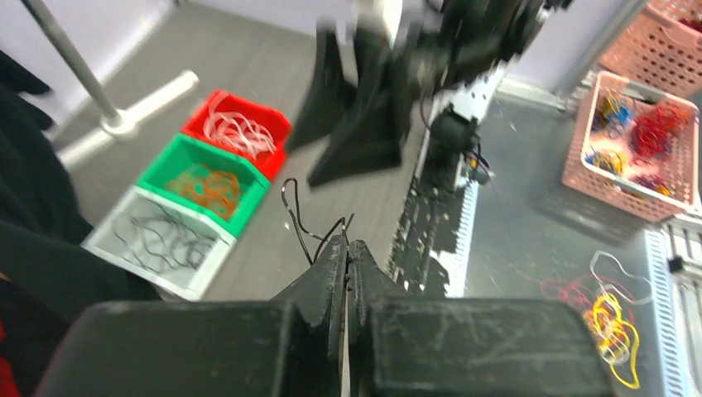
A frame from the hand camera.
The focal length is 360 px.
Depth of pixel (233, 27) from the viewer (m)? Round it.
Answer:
0.89 metres from the camera.
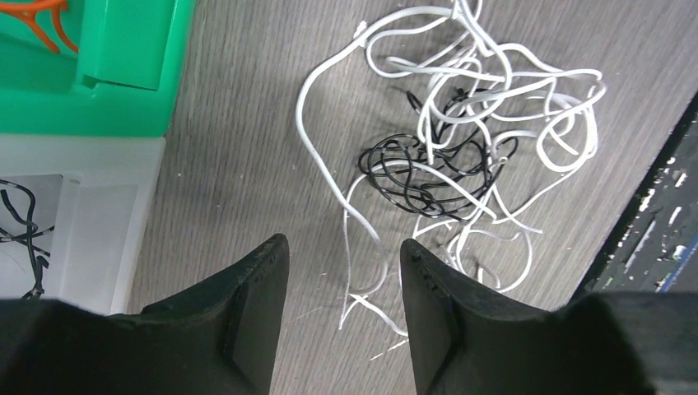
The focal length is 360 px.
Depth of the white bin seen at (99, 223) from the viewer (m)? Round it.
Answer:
0.11 metres from the camera.
